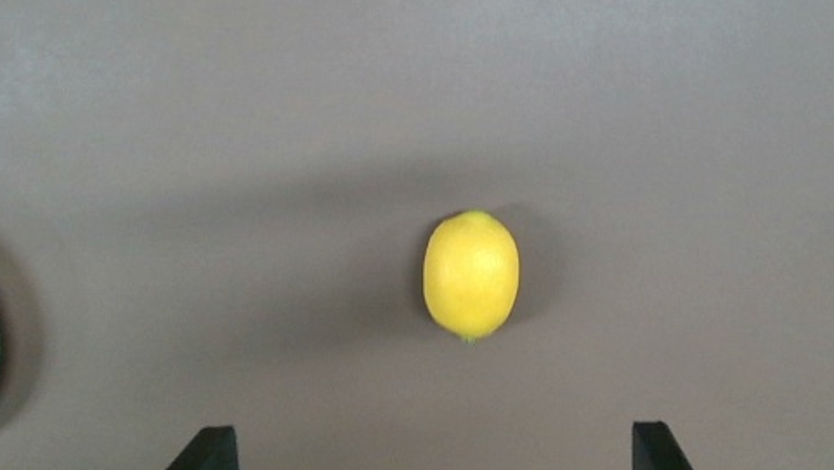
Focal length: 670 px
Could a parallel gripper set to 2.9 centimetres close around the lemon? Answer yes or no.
no
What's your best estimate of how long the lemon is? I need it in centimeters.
8.7 centimetres
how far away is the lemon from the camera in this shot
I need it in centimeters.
42.6 centimetres
